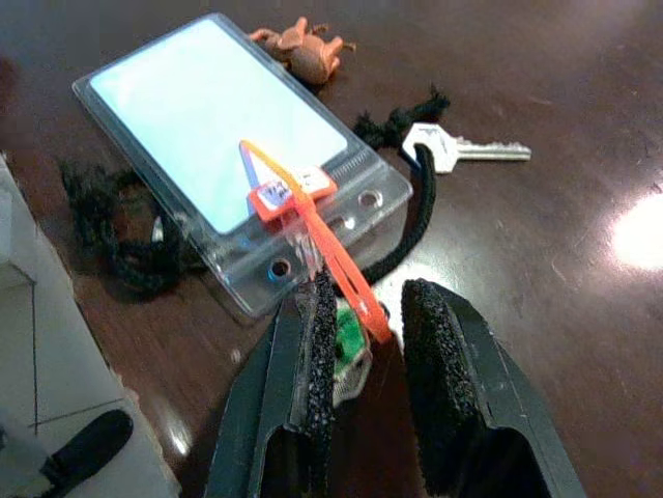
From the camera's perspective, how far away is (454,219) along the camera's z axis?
0.134 m

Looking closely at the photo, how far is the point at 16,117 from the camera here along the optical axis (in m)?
0.158

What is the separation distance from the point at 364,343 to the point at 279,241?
1.47 inches

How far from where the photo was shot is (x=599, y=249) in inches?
5.10

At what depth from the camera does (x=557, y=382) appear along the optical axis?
108mm

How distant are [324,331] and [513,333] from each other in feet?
0.210

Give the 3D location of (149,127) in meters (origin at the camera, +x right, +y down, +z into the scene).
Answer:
(-0.060, -0.038, 0.138)

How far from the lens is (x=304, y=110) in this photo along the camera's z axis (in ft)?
0.478

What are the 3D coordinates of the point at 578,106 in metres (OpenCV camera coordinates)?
(0.094, -0.052, 0.159)

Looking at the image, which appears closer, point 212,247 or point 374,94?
point 212,247

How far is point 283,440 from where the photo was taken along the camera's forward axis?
0.209ft

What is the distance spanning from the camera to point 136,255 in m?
0.125

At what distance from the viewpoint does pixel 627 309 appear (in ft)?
0.394

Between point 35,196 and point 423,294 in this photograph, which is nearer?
point 423,294

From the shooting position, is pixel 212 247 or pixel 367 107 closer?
pixel 212 247

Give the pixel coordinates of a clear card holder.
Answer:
[224, 144]

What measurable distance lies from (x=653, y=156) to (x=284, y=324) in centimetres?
14.8

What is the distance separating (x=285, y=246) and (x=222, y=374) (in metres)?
0.039
